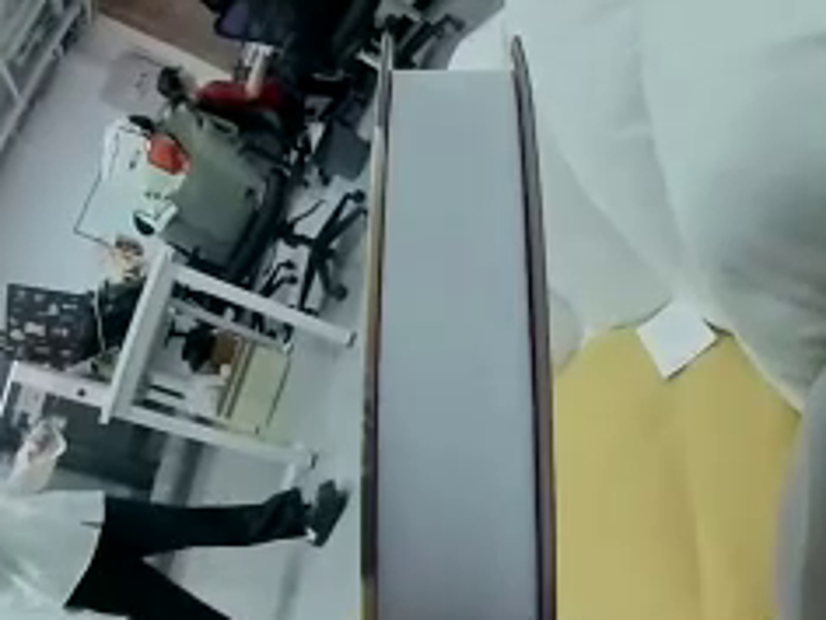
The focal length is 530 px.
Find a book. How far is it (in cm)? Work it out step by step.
Position in the image: (456, 359)
Endpoints: (362, 595), (544, 595)
Size in the image = 544 - 362 = 182 px
Physical size ≈ 3.1 cm
Depth = focal length × physical size / size in the image = 530 × 3.1 / 182 = 9.0 cm
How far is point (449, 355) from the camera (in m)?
0.092
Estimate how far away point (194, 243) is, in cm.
234.5
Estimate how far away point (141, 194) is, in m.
2.211
